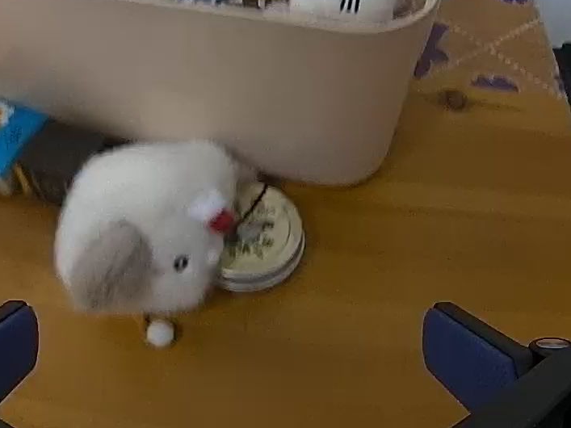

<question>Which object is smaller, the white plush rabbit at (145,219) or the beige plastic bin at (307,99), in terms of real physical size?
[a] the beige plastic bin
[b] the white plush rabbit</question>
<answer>b</answer>
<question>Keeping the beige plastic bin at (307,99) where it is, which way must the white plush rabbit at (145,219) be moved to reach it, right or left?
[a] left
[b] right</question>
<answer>b</answer>
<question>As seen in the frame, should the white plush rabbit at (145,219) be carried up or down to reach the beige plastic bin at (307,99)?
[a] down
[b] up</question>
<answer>b</answer>
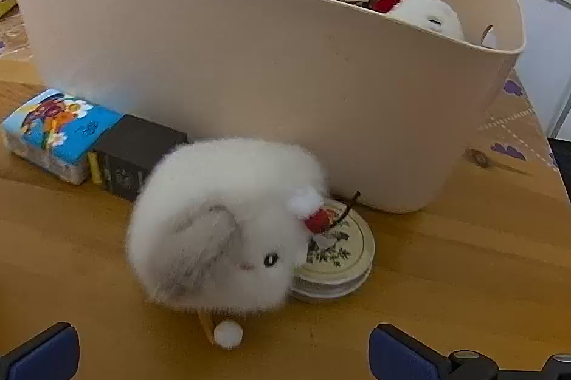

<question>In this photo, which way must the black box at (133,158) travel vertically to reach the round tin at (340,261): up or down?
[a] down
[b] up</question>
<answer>a</answer>
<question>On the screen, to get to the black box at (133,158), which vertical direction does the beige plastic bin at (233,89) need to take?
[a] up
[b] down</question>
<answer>b</answer>
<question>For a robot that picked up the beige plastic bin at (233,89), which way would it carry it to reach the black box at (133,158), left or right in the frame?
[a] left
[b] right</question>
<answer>a</answer>
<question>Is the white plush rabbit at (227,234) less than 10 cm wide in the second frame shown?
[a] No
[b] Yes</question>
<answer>b</answer>
